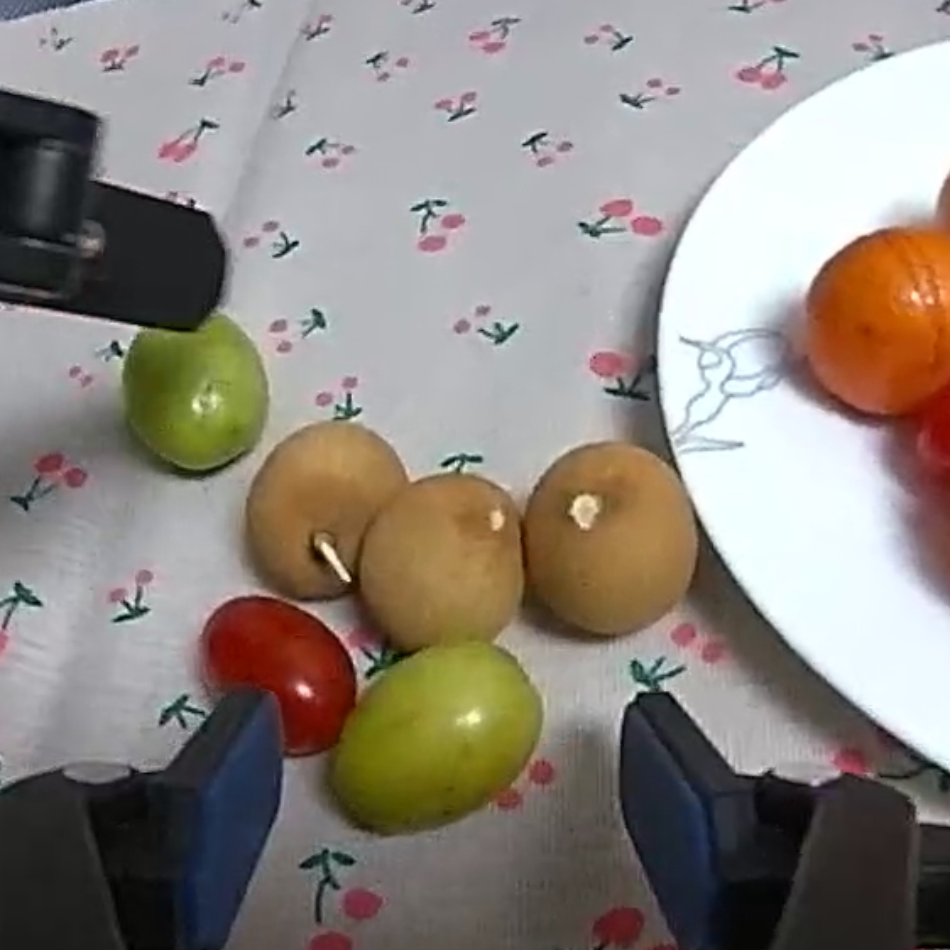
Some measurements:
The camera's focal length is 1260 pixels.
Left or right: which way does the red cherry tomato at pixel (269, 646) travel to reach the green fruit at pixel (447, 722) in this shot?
right
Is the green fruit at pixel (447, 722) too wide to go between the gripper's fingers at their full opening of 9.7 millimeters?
yes
